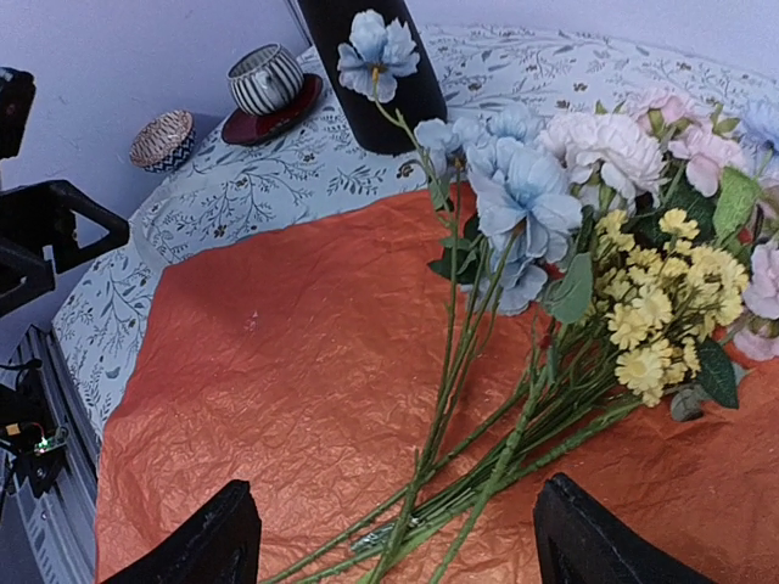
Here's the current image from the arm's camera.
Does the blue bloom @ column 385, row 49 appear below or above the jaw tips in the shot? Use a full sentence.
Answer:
The blue bloom @ column 385, row 49 appears above the jaw tips in the shot.
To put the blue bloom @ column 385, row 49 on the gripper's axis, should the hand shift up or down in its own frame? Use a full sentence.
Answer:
In the gripper frame, the vertical direction toward the blue bloom @ column 385, row 49 is up.
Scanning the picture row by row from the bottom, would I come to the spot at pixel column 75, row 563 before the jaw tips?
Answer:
Yes.
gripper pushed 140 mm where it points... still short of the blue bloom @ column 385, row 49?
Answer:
Yes.
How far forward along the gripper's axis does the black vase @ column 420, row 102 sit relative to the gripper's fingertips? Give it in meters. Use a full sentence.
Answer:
Looking down the gripper's axis, the fingertips are behind the black vase @ column 420, row 102 by 0.327 m.
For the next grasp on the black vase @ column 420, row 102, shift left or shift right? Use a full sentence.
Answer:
To center on the black vase @ column 420, row 102, the arm must translate right.
